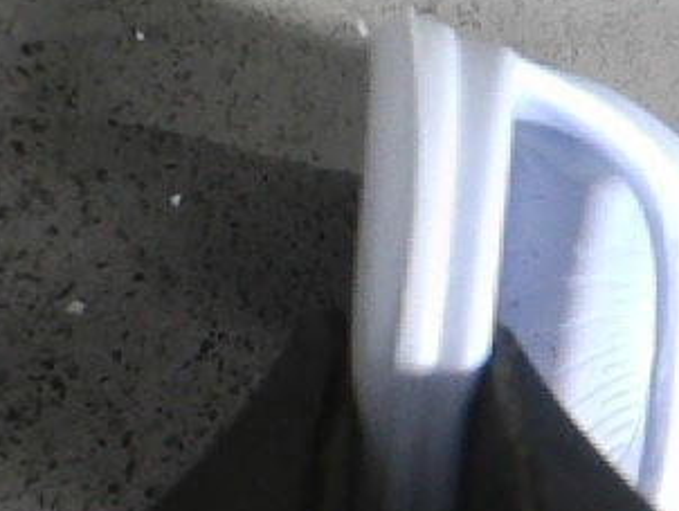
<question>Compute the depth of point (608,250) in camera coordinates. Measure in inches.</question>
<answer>7.0</answer>
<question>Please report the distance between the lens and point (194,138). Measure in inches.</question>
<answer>8.1</answer>
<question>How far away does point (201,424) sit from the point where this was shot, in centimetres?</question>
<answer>20.9</answer>
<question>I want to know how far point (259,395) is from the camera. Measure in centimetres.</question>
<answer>10.3</answer>
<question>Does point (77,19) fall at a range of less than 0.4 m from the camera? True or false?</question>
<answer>True</answer>
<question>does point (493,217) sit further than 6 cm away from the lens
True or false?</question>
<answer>True</answer>
